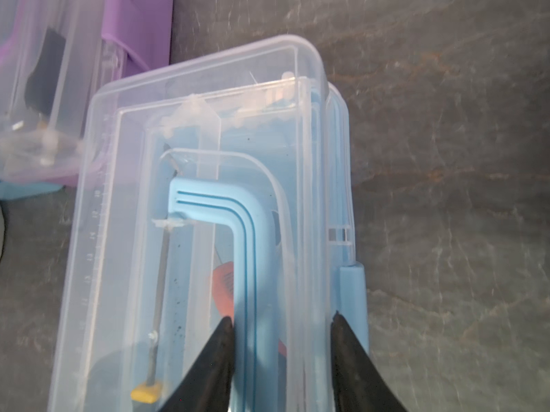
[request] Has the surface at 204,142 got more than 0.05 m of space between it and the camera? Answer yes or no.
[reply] Yes.
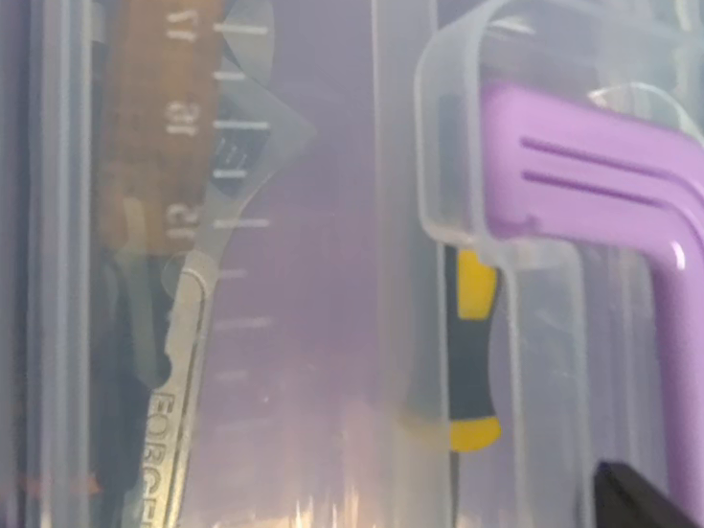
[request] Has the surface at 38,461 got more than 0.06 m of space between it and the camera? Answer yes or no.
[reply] Yes.
